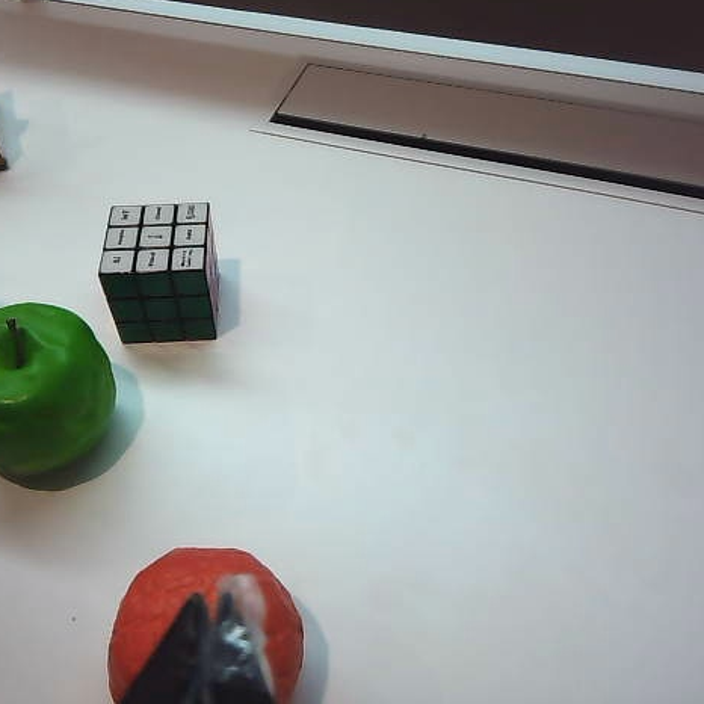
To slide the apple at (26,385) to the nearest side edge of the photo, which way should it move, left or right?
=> Left.
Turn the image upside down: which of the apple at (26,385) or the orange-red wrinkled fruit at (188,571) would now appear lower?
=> The apple.
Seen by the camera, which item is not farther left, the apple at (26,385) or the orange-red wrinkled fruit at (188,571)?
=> The orange-red wrinkled fruit.
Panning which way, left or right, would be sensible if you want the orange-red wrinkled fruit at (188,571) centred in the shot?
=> Left.
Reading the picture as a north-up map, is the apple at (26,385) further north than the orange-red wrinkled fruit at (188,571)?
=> Yes.
